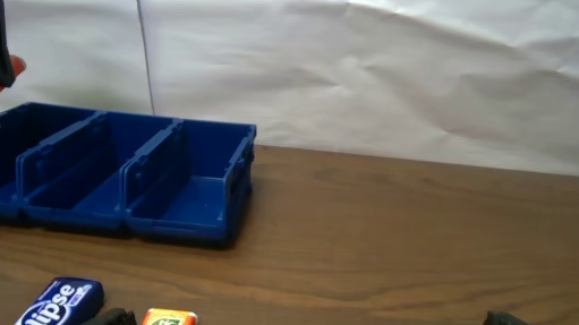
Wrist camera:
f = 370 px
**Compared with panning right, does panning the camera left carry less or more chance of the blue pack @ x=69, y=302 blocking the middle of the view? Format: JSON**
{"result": "more"}

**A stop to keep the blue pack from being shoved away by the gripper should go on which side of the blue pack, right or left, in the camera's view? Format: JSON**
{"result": "left"}

